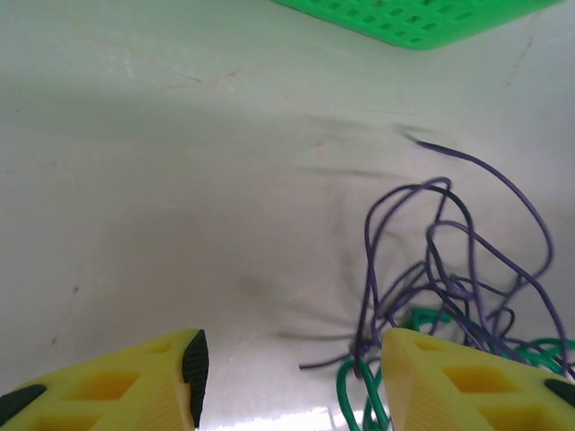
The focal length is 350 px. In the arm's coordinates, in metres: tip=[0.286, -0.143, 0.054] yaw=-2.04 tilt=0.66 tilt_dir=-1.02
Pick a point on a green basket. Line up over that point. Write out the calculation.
Green basket: pixel (414, 24)
Where the gripper would land: (254, 320)
Offset right in the image ≈ 0.051 m
Offset up in the image ≈ 0.107 m
Image right, in the arm's axes = (cos(yaw), sin(yaw)) = (cos(-2.04), sin(-2.04)) = (-0.452, -0.892)
Image up, in the arm's axes = (-sin(yaw), cos(yaw)) = (0.892, -0.452)
Move = offset right * image right + offset up * image up = 0.051 * (-0.452, -0.892) + 0.107 * (0.892, -0.452) = (0.072, -0.094) m
Goal = tip + move = (0.286, -0.143) + (0.072, -0.094) = (0.358, -0.237) m
Length of the move = sqrt(0.072^2 + (-0.094)^2) = 0.118 m
Lined up before the move (within 0.02 m)? 0.118 >= 0.02, so no
